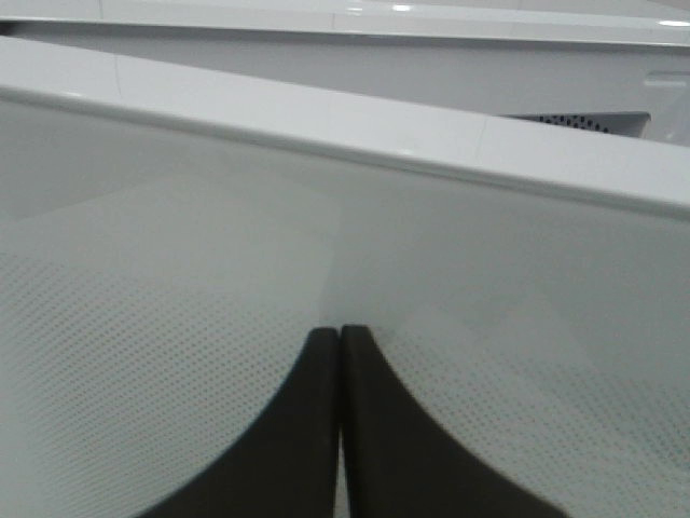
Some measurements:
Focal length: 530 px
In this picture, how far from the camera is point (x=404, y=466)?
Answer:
0.068 m
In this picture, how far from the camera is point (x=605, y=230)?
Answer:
0.101 m
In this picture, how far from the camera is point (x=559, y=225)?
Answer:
0.102 m
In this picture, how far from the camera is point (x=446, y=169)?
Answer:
0.100 m
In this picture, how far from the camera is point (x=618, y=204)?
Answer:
0.098 m
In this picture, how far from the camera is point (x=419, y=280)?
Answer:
0.113 m
